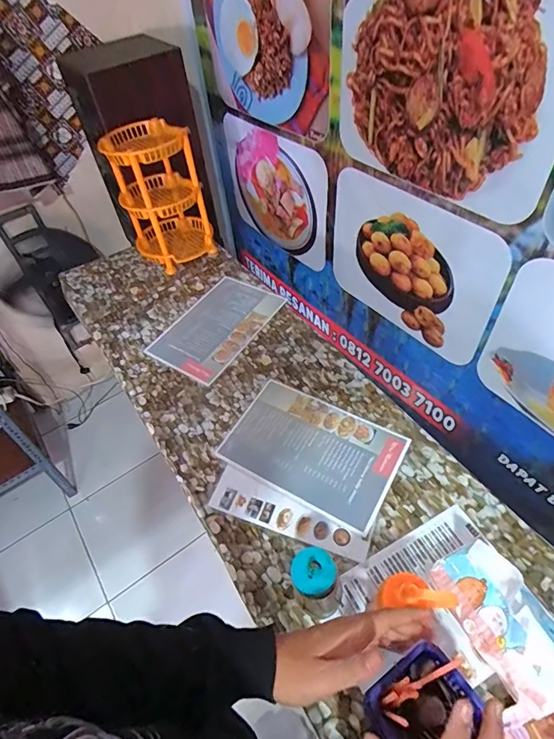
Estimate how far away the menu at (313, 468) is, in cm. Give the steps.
Endpoints: (240, 416), (388, 490)
True size ≈ 32.8 cm
Size in the image = sqrt((388 - 240)^2 + (490 - 416)^2) = 165 px
Focal length ≈ 430 px
Depth = focal length * true size / size in the image = 430 * 32.8 / 165 = 85.5 cm
